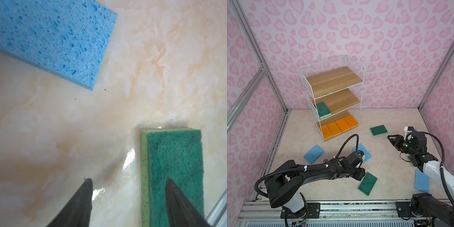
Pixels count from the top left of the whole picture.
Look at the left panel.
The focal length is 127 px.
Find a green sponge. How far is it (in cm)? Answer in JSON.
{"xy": [173, 157], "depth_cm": 13.3}
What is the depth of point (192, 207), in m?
0.066
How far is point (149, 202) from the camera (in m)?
0.126
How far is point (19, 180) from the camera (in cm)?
10.6
